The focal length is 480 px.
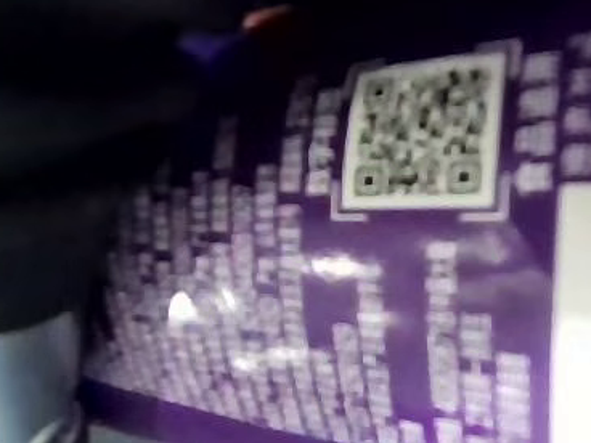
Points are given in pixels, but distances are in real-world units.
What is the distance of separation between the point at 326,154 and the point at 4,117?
0.034m

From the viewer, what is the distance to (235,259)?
0.064 metres

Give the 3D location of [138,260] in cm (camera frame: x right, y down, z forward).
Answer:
(-2.3, 0.6, 7.1)

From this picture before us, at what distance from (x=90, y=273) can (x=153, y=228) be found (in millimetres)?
11

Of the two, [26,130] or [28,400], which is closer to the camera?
[26,130]

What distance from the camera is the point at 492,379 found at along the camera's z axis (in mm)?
53

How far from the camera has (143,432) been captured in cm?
7.8

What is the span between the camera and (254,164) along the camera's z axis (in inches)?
2.57

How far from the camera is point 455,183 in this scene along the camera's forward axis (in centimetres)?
5.4

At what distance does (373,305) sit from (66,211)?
0.124 ft

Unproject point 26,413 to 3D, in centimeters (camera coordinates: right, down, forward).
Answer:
(-4.0, 2.9, 7.2)

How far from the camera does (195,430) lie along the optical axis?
0.239ft

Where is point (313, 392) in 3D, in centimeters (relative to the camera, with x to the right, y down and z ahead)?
(0.2, 2.2, 6.2)

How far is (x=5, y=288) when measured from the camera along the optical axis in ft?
0.197

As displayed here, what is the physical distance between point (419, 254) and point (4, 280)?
0.050 metres

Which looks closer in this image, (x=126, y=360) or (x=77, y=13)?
(x=77, y=13)

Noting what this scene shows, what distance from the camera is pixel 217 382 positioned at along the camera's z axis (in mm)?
69

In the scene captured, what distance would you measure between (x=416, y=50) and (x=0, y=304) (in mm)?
60

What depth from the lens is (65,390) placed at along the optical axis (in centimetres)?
7.5
